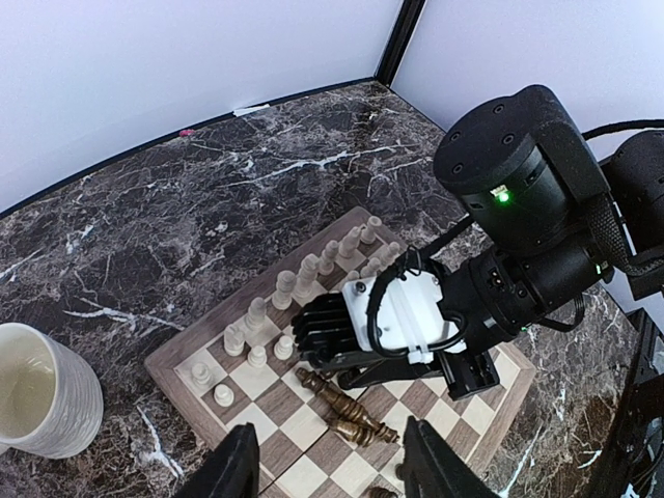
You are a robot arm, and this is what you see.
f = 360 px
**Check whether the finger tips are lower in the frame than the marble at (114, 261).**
Yes

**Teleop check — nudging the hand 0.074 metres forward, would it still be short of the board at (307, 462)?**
Yes

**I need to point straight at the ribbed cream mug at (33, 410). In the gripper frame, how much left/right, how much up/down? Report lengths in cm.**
25.5 left, then 12.8 down

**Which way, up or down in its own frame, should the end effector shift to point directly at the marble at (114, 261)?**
down

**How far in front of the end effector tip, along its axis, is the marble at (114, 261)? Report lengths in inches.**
9.1

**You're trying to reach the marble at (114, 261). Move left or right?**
left

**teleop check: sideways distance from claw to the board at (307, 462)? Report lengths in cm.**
1.5 left

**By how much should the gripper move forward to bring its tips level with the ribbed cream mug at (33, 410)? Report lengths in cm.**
7.8

